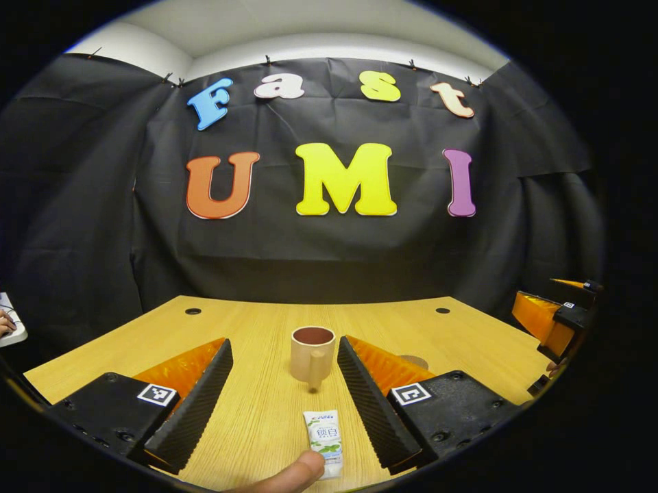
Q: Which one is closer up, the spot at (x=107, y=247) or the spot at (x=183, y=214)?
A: the spot at (x=107, y=247)
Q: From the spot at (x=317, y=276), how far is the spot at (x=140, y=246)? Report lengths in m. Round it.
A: 0.68 m
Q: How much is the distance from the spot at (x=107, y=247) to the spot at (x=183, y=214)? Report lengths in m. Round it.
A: 0.33 m
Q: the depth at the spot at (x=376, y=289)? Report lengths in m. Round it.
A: 0.78 m
